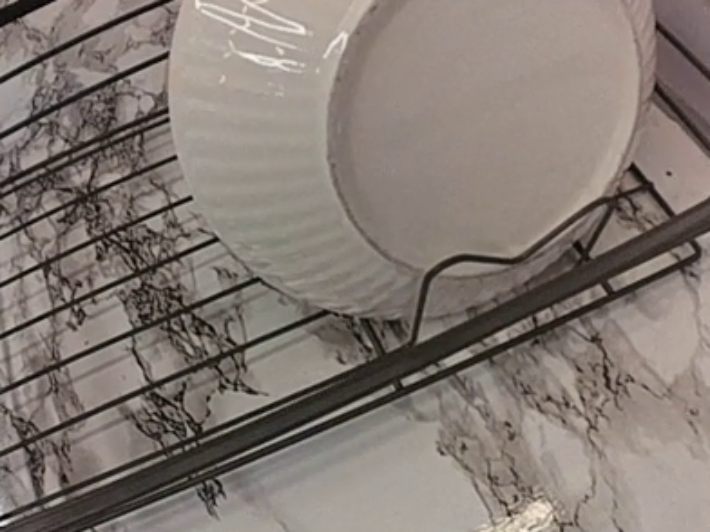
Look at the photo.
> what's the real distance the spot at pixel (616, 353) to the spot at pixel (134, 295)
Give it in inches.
9.3 inches
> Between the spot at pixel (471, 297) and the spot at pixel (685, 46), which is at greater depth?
the spot at pixel (685, 46)
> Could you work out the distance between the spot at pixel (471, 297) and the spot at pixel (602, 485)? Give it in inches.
3.9 inches
